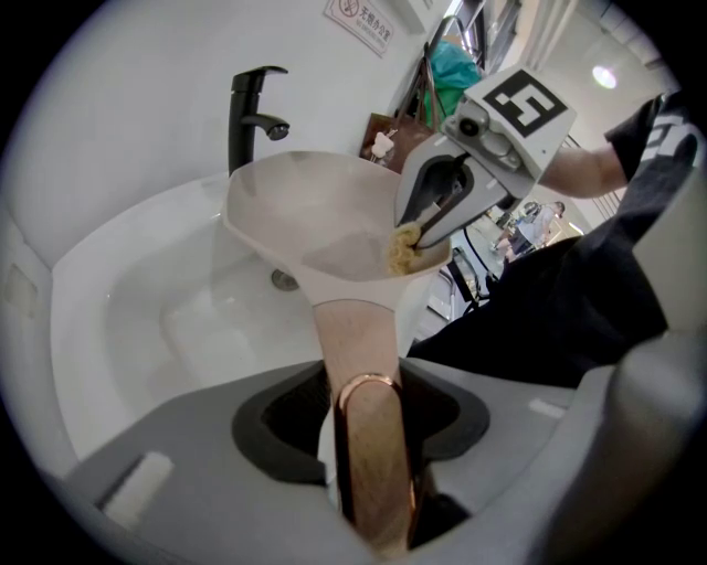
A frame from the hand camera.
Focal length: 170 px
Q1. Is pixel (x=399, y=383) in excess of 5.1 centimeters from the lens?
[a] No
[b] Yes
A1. b

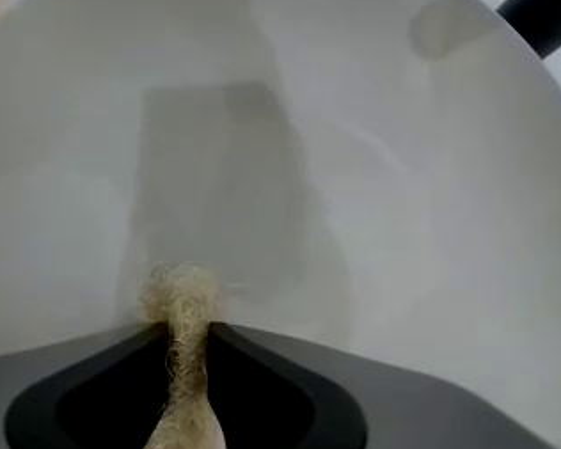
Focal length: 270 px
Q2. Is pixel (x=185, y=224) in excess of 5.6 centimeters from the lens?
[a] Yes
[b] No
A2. a

